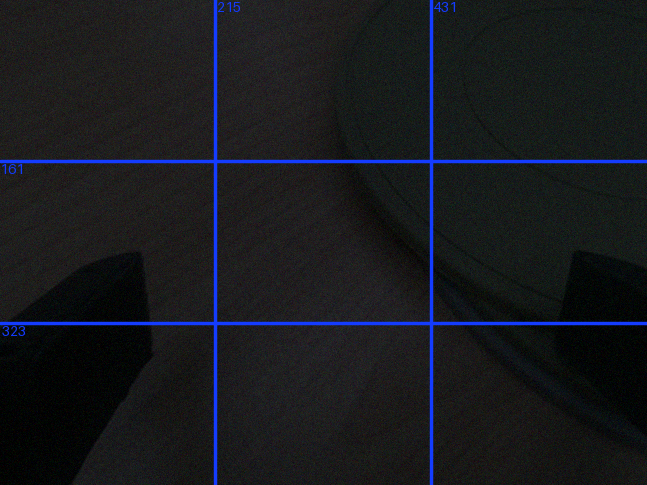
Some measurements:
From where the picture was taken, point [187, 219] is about 12.8 centimeters away.
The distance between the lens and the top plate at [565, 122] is 11.8 centimeters.
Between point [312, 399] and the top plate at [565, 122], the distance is 9.7 centimeters.
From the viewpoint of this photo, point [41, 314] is 6.3 centimeters away.
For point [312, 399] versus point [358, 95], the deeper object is point [358, 95].
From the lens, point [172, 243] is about 12.4 centimeters away.
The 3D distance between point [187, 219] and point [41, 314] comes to 6.8 centimeters.
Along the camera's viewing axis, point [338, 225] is 12.8 centimeters out.
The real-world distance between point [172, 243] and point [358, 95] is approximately 6.7 centimeters.
